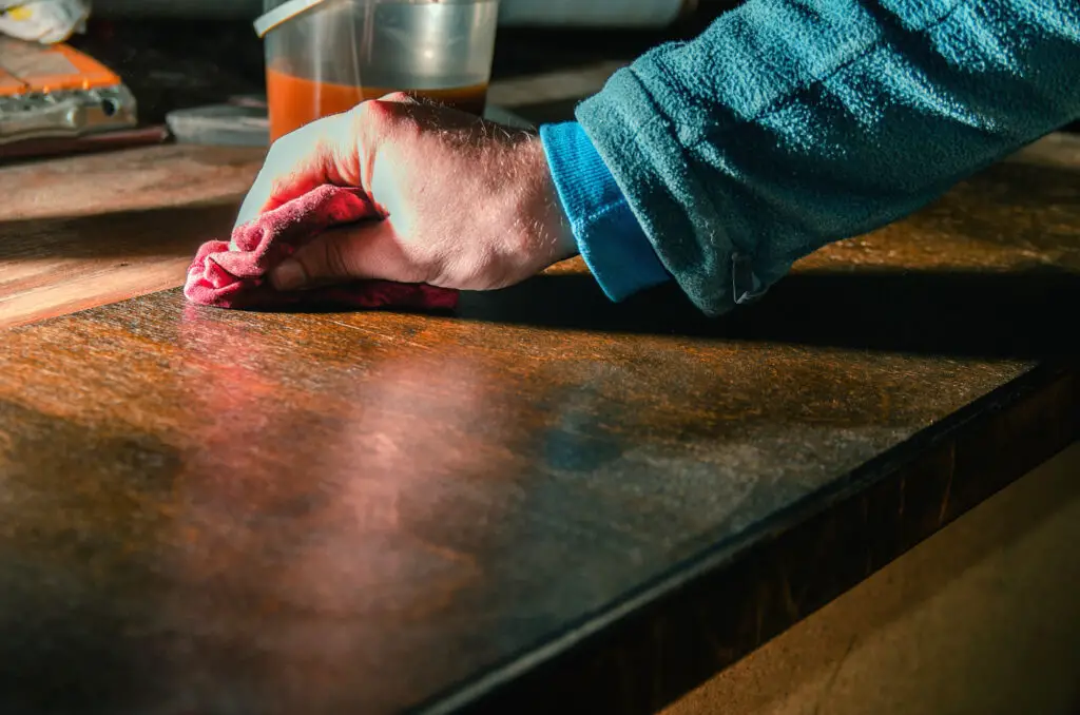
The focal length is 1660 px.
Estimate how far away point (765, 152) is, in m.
0.750
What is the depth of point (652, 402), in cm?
72.5
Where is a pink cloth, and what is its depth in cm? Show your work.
Position in the image: (278, 244)
Edge pixels: (194, 257), (456, 292)
Span in pixels = sqrt((456 - 194)^2 + (292 - 257)^2) = 264 px
Actual span ≈ 12.5 cm
Distance from the camera = focal length * actual span / span in pixels = 1660 * 12.5 / 264 = 78.6 cm
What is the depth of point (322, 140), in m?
0.791
